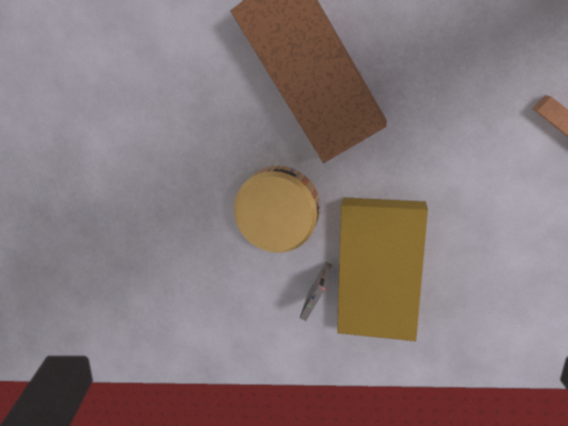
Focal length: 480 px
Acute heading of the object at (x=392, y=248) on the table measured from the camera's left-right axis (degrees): 90 deg
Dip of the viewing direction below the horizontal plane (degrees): 69 deg
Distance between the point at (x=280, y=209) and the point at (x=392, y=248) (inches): 5 inches
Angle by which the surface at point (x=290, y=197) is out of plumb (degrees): 90 deg
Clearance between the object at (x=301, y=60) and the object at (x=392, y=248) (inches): 2 inches
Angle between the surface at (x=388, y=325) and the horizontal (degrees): 0 deg
